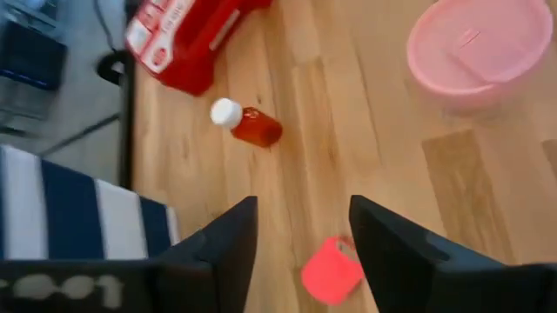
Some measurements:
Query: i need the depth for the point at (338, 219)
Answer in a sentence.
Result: From the lens, the point at (338, 219) is about 33.0 cm away.
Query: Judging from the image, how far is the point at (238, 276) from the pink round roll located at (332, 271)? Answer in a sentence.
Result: The distance separating the point at (238, 276) and the pink round roll located at (332, 271) is roughly 23.9 cm.
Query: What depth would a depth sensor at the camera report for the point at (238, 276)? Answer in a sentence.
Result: Looking through the camera, the point at (238, 276) is about 7.4 cm away.
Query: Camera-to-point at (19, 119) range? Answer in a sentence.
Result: From where the picture was taken, the point at (19, 119) is about 274.4 cm away.
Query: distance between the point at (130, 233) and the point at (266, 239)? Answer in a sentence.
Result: The real-world distance between the point at (130, 233) and the point at (266, 239) is approximately 17.1 cm.
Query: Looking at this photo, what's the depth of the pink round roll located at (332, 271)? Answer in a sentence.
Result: In camera coordinates, the pink round roll located at (332, 271) has a depth of 28.8 cm.
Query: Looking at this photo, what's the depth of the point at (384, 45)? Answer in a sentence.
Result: The scene depth at the point at (384, 45) is 33.9 cm.
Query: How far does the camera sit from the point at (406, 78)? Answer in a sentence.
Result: The camera is separated from the point at (406, 78) by 31.9 cm.
